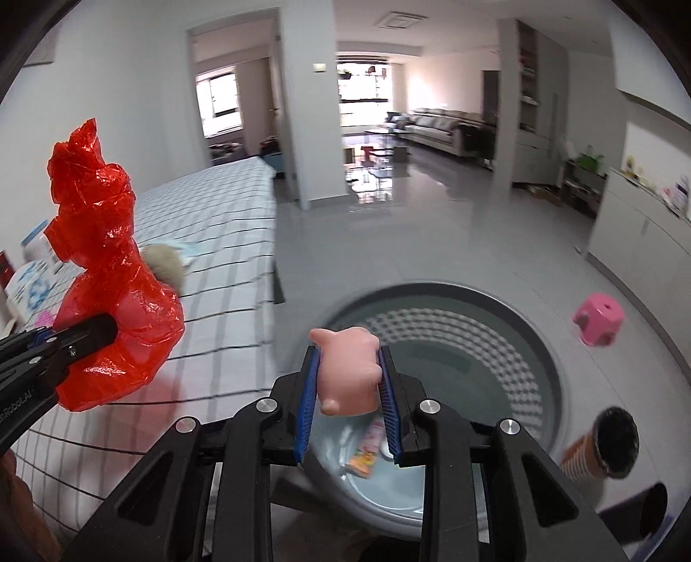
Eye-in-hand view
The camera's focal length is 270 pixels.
1. Which one is deeper in the image, the small pink pig toy at (348,372) or the colourful wrapper at (367,450)?
colourful wrapper
2. Which one is deeper in the image, the point at (405,326) or the round grey perforated bin at (497,329)?
point at (405,326)
3. Which one is deeper in the image, the point at (382,370) or the point at (285,428)?
point at (382,370)
4. Which one is deeper in the image, the point at (423,198) or the point at (357,264)?
point at (423,198)
5. How far is the point at (473,233) from me, looking through this camera, in inches?
72.8
6. From the camera, how far is the point at (330,97), in inches?
68.0
7. How far do you reckon the round grey perforated bin at (497,329) is from the point at (382,370), in inches?
9.1
